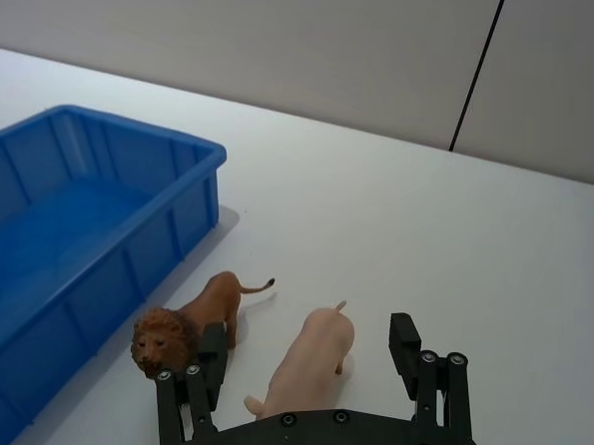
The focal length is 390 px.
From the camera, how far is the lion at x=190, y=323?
About 7.8 inches from the camera.
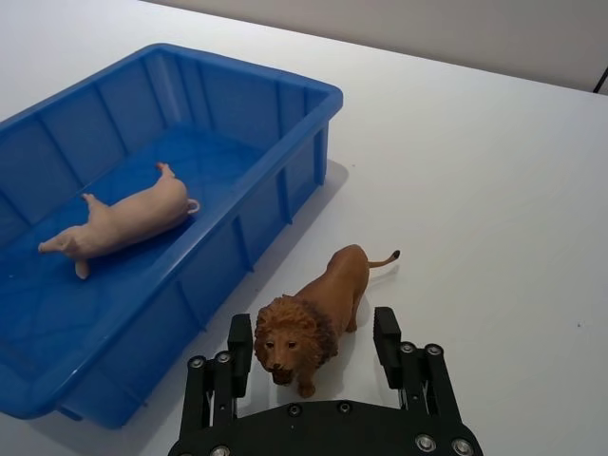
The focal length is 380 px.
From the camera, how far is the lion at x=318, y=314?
About 6.0 inches from the camera.
